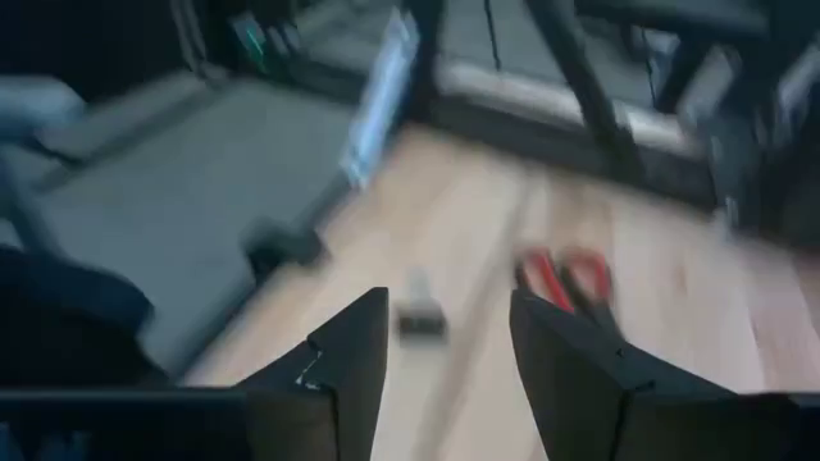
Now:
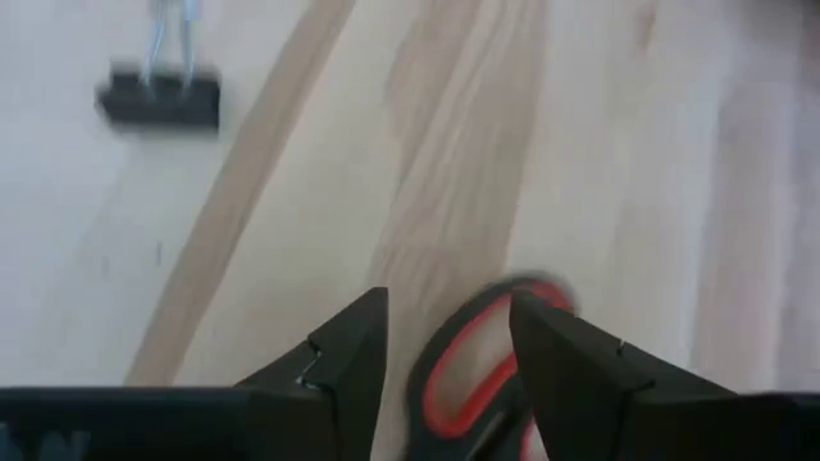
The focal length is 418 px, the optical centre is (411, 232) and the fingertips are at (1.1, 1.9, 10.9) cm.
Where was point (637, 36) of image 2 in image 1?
[675, 285]
